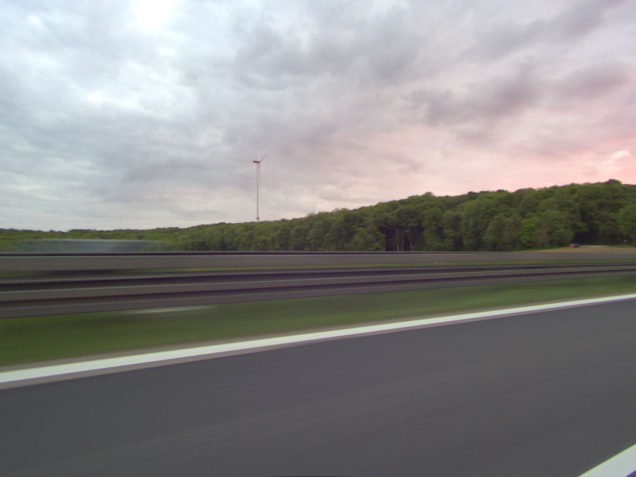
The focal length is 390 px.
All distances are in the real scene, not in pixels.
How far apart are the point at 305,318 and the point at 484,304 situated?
4470mm

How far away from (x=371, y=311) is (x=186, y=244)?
8.23 meters

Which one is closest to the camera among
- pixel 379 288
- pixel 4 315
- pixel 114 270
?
pixel 4 315

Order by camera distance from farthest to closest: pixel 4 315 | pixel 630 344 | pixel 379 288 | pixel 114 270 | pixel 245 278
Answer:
pixel 245 278
pixel 379 288
pixel 630 344
pixel 114 270
pixel 4 315

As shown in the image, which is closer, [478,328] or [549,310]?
[478,328]

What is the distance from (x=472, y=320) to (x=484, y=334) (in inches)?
38.8

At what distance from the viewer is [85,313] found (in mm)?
5074

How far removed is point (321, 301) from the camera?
789cm

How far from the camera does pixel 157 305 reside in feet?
18.1

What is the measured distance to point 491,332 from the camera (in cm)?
648

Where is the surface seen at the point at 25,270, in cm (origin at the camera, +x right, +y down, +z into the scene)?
(-373, 40, 491)

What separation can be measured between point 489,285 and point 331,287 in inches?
209

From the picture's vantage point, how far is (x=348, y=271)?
1037 cm

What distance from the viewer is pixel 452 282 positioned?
8908 mm

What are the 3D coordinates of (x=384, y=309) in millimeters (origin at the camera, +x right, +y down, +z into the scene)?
(1292, 1346, 7680)

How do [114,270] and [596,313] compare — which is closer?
[114,270]

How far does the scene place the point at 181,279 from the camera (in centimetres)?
789

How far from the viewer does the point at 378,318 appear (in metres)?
7.22

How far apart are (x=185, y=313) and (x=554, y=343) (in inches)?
223

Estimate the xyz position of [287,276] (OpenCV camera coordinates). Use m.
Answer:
(-0.72, 0.86, 9.24)

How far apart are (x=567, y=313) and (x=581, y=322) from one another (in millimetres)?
689

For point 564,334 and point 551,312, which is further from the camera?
point 551,312

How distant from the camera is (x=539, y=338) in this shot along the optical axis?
6.18 meters
